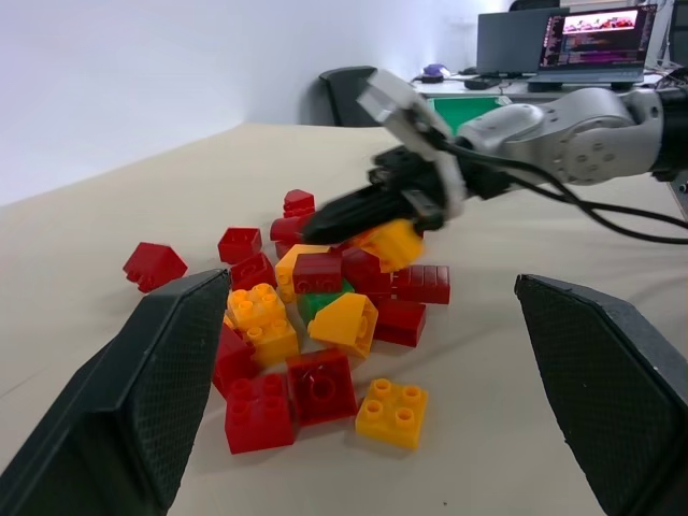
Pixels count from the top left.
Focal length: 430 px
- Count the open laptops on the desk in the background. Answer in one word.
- One
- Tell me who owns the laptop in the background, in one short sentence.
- I can't tell who owns the laptop from this photo.
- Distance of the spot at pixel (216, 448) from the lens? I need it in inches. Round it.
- about 8 inches
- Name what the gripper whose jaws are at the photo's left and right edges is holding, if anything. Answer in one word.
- Nothing
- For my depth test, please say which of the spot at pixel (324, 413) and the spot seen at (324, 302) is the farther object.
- the spot seen at (324, 302)
